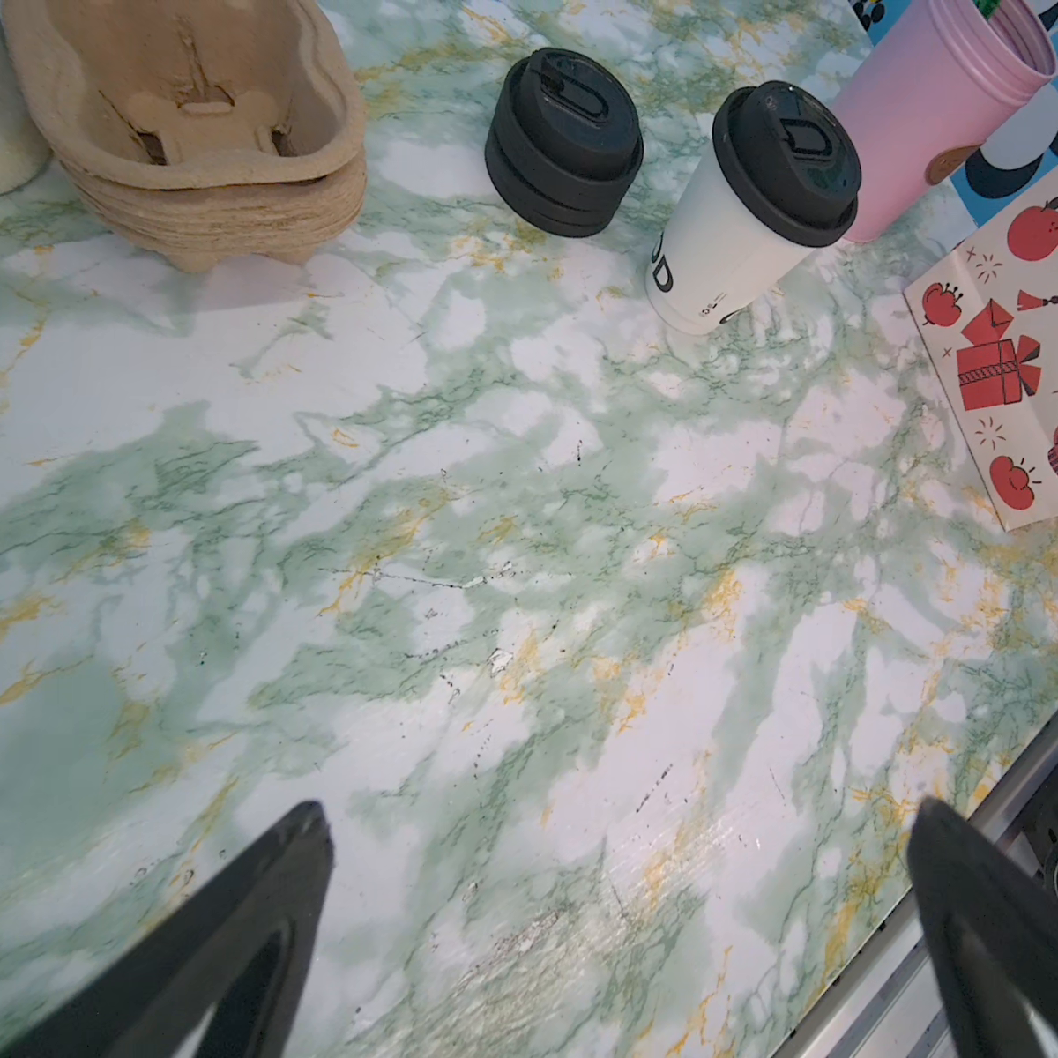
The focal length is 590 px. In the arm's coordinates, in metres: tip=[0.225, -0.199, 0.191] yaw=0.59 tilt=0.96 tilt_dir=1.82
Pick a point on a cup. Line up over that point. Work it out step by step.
Cup: at (765, 207)
Going straight down, the gripper lands at: (423, 795)
Offset right in the picture ≈ 0.113 m
Offset up in the picture ≈ 0.241 m
Picture right, in the arm's axes = (cos(yaw), sin(yaw)) = (cos(0.59), sin(0.59)) = (0.831, 0.556)
Picture up, in the arm's axes = (-sin(yaw), cos(yaw)) = (-0.556, 0.831)
Move = offset right × picture right + offset up × picture up = 0.113 × (0.831, 0.556) + 0.241 × (-0.556, 0.831) = (-0.040, 0.263) m
New position = tip + move = (0.225, -0.199) + (-0.040, 0.263) = (0.185, 0.064) m
Distance to move = √((-0.040)² + 0.263²) = 0.266 m
Lined up already (within 0.02 m)? 0.266 ≥ 0.02, so no
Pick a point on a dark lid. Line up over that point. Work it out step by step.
Dark lid: at (783, 145)
Going straight down, the gripper lands at: (423, 795)
Offset right in the picture ≈ 0.110 m
Offset up in the picture ≈ 0.258 m
Picture right, in the arm's axes = (cos(yaw), sin(yaw)) = (cos(0.59), sin(0.59)) = (0.831, 0.556)
Picture up, in the arm's axes = (-sin(yaw), cos(yaw)) = (-0.556, 0.831)
Move = offset right × picture right + offset up × picture up = 0.110 × (0.831, 0.556) + 0.258 × (-0.556, 0.831) = (-0.052, 0.276) m
New position = tip + move = (0.225, -0.199) + (-0.052, 0.276) = (0.173, 0.077) m
Distance to move = √((-0.052)² + 0.276²) = 0.281 m
Lined up already (within 0.02 m)? 0.281 ≥ 0.02, so no
